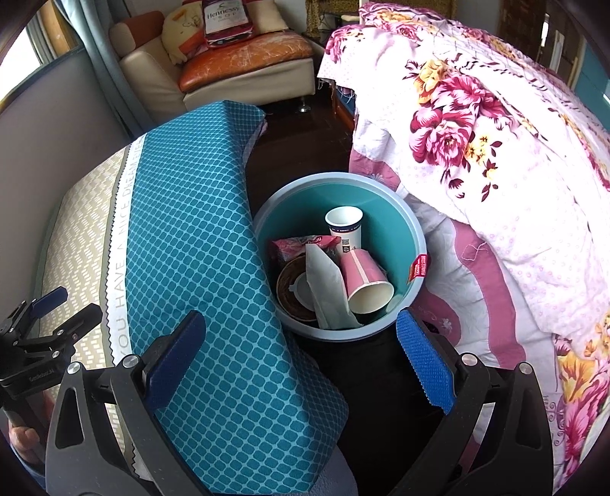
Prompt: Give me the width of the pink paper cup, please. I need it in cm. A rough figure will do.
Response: 6 cm wide.

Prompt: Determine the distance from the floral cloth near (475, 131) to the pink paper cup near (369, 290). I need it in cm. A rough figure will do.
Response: approx 28 cm

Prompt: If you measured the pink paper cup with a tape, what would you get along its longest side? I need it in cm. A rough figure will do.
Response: I'd say 10 cm.

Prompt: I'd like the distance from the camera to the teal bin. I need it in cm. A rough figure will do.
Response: Around 35 cm.

